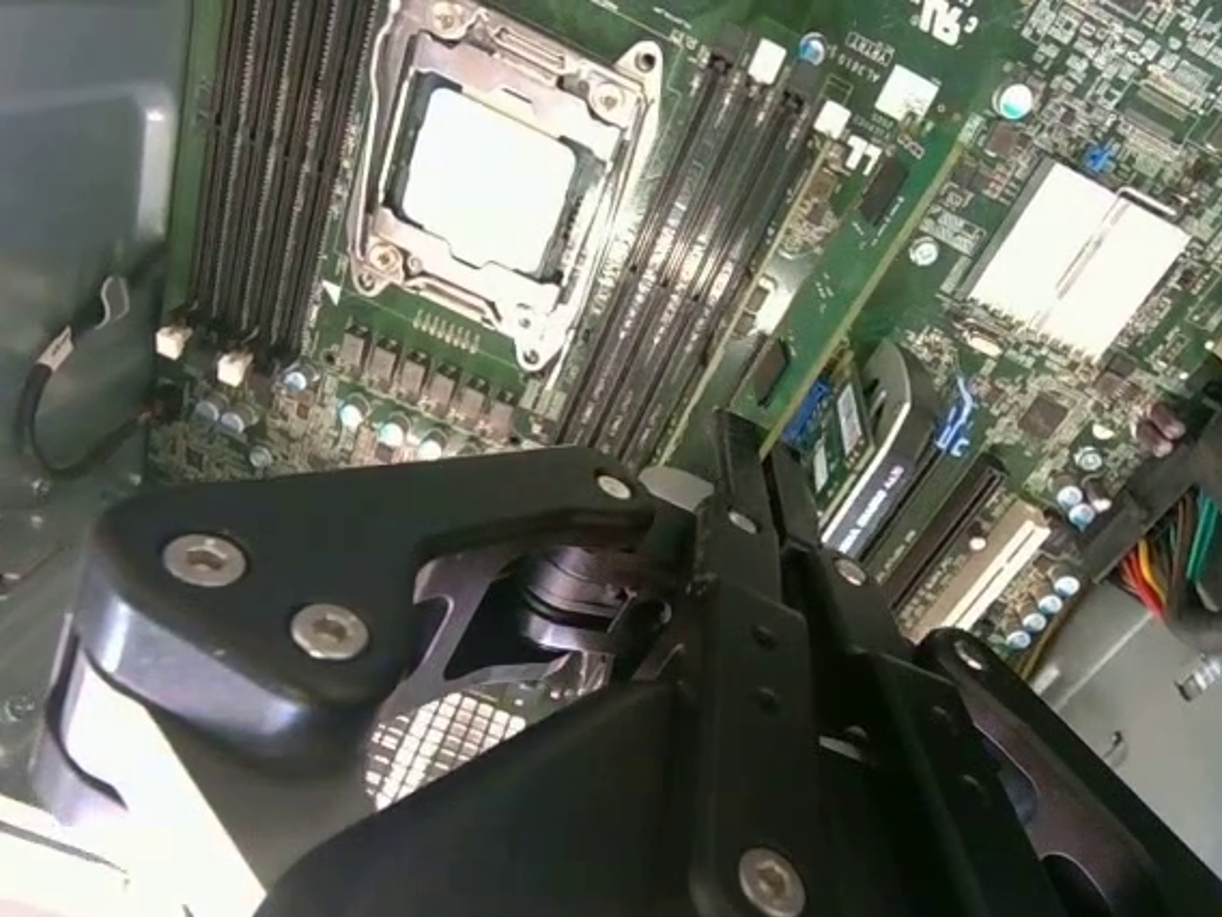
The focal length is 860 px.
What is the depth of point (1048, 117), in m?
0.224
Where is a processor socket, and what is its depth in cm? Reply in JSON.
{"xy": [504, 151], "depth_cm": 23.5}
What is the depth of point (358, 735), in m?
0.072
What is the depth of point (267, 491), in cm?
8.5
